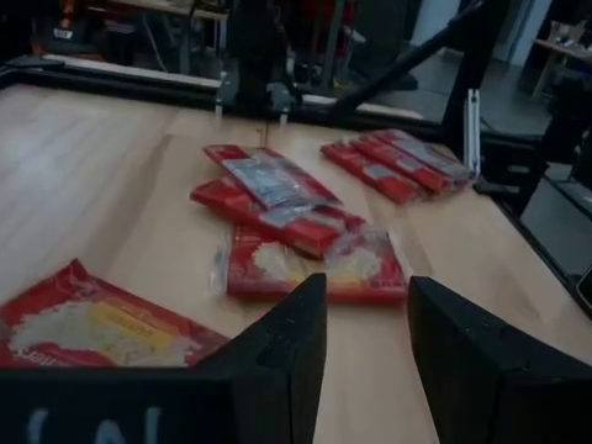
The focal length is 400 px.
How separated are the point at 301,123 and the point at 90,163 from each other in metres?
0.330

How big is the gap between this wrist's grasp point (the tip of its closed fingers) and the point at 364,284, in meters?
0.229

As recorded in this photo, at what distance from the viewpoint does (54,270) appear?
0.326m

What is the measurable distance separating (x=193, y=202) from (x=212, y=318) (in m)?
0.165

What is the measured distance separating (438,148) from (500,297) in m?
0.376

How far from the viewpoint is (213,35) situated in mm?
2998

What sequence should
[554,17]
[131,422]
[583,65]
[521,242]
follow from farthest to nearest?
[554,17], [583,65], [521,242], [131,422]

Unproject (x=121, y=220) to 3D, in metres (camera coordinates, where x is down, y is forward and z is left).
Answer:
(-0.002, 0.391, 0.162)

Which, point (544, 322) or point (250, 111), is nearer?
point (544, 322)

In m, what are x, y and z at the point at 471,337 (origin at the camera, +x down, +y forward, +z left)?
(0.020, 0.066, -0.030)

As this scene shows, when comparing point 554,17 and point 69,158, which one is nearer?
point 69,158

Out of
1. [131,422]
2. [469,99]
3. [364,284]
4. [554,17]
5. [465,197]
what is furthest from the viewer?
[554,17]

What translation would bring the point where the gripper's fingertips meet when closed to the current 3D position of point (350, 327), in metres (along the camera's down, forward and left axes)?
(0.063, 0.205, -0.022)

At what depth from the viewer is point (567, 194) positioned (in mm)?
2522

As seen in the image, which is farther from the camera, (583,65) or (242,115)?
(583,65)

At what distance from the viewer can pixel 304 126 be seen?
2.208 feet

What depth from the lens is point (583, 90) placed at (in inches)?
24.93

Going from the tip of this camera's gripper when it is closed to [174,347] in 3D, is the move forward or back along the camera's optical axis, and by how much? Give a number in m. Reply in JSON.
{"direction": "forward", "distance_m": 0.157}

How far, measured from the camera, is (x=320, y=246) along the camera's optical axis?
1.158 ft

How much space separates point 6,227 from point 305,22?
2809 millimetres

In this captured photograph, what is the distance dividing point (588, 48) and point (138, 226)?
4432 mm

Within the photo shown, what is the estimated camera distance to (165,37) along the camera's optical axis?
2866 mm

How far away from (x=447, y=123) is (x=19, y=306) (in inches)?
25.49

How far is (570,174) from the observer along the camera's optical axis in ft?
9.096

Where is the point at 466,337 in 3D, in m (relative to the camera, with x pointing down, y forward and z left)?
(0.020, 0.067, -0.030)

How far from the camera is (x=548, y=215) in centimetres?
227.9

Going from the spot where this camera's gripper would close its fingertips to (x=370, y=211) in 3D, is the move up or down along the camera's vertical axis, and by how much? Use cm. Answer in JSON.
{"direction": "up", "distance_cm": 3.2}
